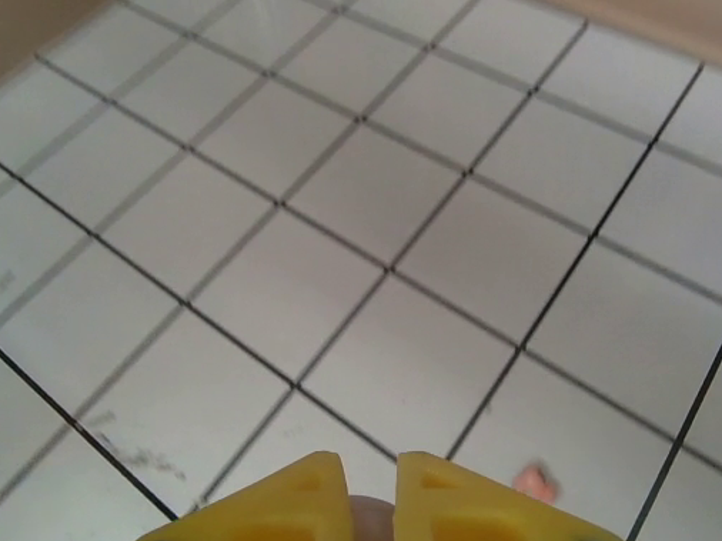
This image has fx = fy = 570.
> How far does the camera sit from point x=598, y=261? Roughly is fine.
around 37 cm
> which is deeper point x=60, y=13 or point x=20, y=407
point x=60, y=13
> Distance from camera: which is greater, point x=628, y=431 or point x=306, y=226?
point x=306, y=226
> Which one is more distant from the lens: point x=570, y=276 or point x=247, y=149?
point x=247, y=149
